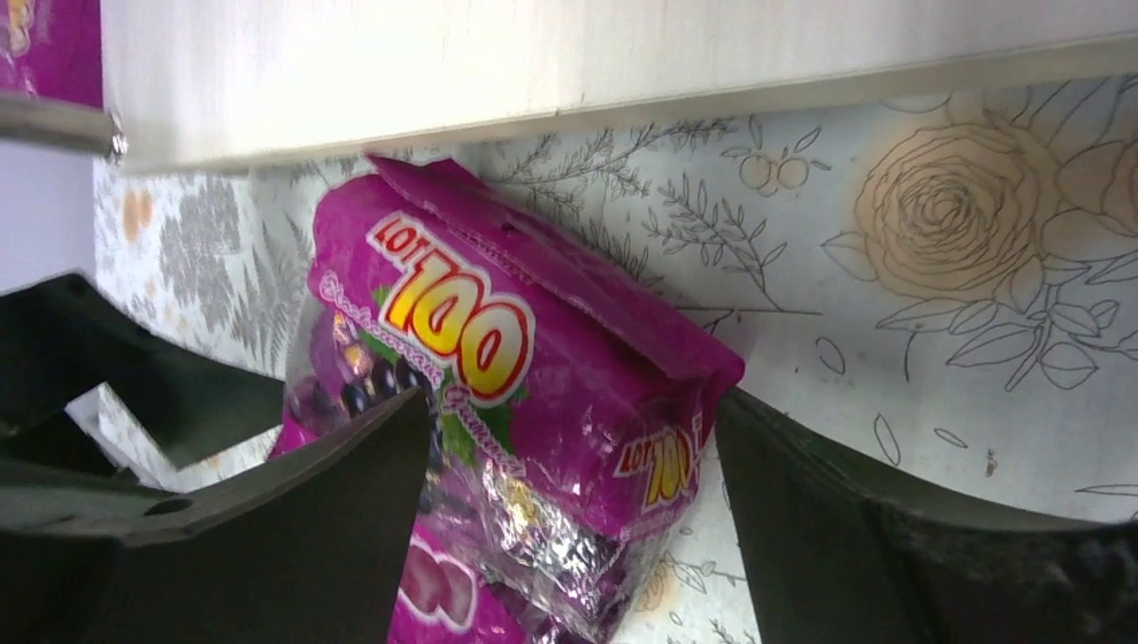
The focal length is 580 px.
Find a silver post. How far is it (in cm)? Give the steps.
Position in the image: (40, 121)
Endpoints: (57, 146), (66, 103)
Apparent span = √((66 - 57)² + (146 - 103)²) = 44 px
True span ≈ 2.2 cm
Depth = focal length × true span / apparent span = 580 × 2.2 / 44 = 29.0 cm
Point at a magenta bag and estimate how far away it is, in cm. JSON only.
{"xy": [463, 307], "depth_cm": 15.0}
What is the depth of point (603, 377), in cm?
13.0
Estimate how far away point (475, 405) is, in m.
0.14
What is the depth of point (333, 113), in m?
0.18
